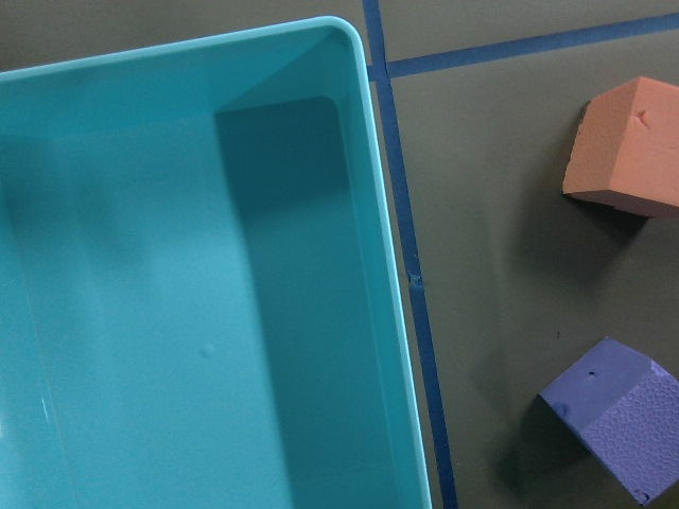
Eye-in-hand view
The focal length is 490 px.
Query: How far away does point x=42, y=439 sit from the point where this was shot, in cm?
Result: 33 centimetres
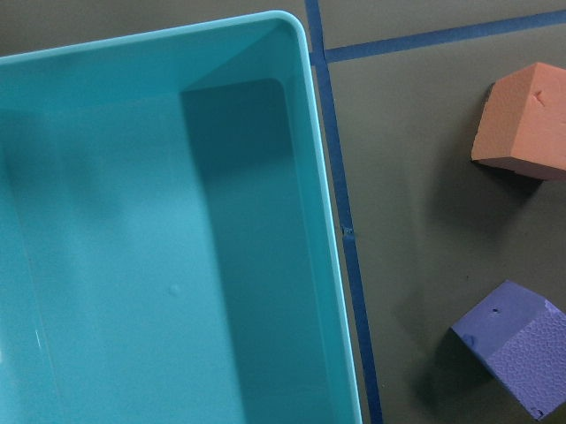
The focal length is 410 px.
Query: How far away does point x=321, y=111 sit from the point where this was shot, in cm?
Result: 31 centimetres
